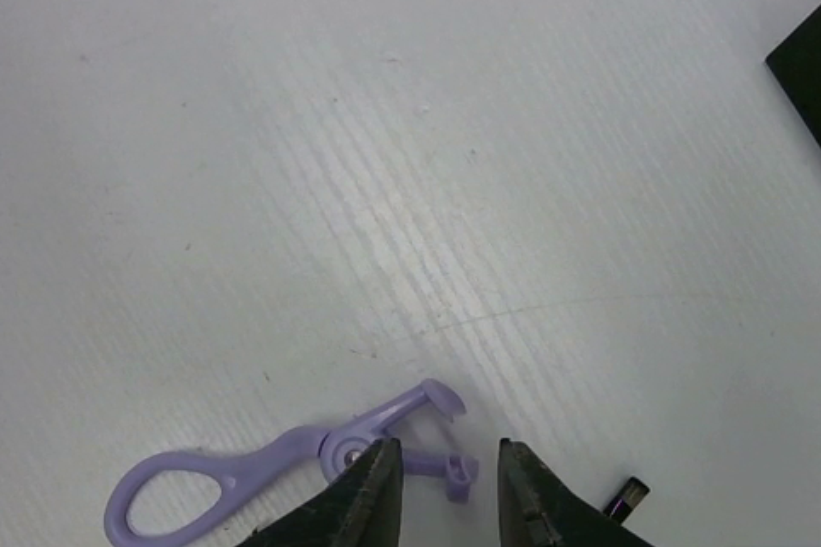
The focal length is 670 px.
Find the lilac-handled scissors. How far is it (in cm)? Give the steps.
Pixel: (242, 474)
Edges: (104, 528), (438, 382)
Span in the image = sqrt((438 - 104)**2 + (528 - 382)**2) = 365 px
Physical span ~ 9.8 cm
Distance from the camera = focal length * physical span / span in the image = 670 * 9.8 / 365 = 18.0 cm
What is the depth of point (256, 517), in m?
0.181
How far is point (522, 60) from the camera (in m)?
0.189
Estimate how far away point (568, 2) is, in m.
0.190
